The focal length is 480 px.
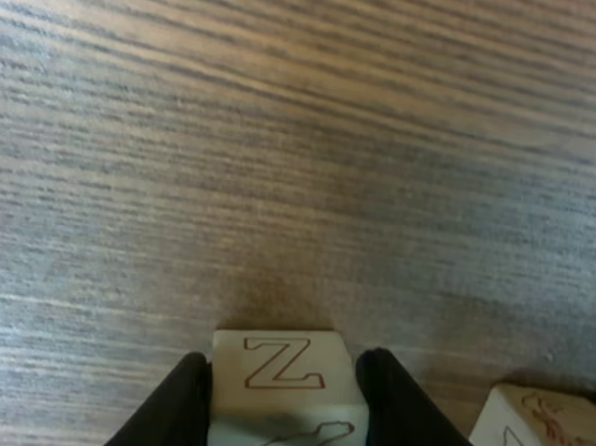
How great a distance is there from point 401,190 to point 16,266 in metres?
0.089

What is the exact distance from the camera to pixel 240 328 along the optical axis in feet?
0.379

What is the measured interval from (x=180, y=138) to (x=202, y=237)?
0.023 m

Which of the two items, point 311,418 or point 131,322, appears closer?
point 311,418

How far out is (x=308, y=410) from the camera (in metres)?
0.086

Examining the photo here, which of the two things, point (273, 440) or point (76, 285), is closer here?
point (273, 440)

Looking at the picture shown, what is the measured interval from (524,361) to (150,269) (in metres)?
0.100

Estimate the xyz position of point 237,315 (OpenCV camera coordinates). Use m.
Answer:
(-0.014, 0.022, 0.115)

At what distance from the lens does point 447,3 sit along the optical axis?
10.0cm

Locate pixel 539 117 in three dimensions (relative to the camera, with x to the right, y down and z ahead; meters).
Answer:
(0.056, -0.024, 0.110)

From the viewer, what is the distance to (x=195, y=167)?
10.4 cm

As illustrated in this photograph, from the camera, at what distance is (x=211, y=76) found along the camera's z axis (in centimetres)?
9.9

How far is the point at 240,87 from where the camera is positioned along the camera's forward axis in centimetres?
10.0

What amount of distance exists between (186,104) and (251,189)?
23 millimetres

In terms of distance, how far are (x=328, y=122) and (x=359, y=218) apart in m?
0.024

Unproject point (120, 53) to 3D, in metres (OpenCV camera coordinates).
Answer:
(-0.036, -0.035, 0.095)

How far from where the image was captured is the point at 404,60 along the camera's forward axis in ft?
0.337

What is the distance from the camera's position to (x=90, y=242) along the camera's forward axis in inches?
4.16

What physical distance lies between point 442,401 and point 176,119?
99 millimetres

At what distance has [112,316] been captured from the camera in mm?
111
